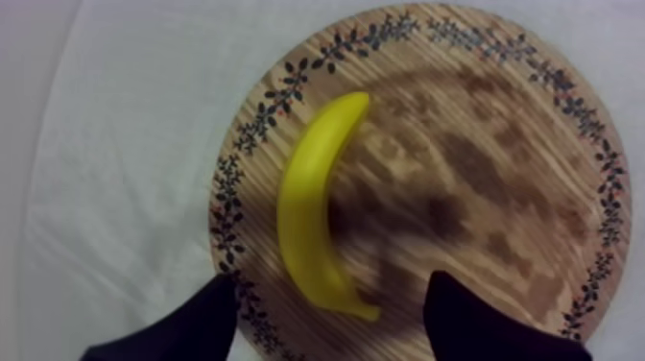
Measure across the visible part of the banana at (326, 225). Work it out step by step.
Actual size ~ 15.0 cm
Edge pixels: (320, 111), (331, 310)
Size in the image = sqrt((331 - 320)**2 + (310 - 111)**2) = 199 px
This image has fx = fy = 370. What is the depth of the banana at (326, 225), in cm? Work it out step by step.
Depth = focal length * actual size / size in the image = 370 * 15.0 / 199 = 27.9 cm
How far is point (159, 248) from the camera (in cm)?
31.5
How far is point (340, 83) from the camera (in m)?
0.274
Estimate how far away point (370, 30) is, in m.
0.269
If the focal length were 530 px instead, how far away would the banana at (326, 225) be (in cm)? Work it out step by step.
Depth = focal length * actual size / size in the image = 530 * 15.0 / 199 = 39.9 cm
